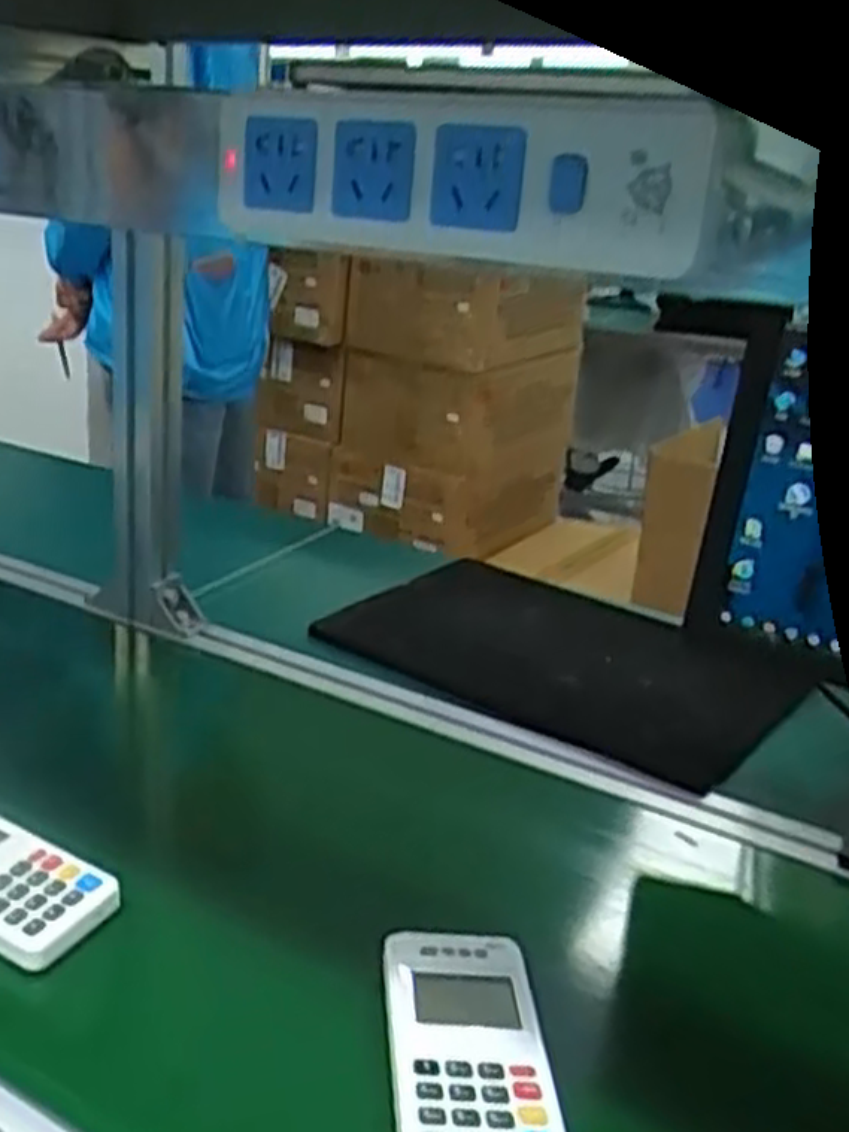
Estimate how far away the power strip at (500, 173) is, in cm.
40.1
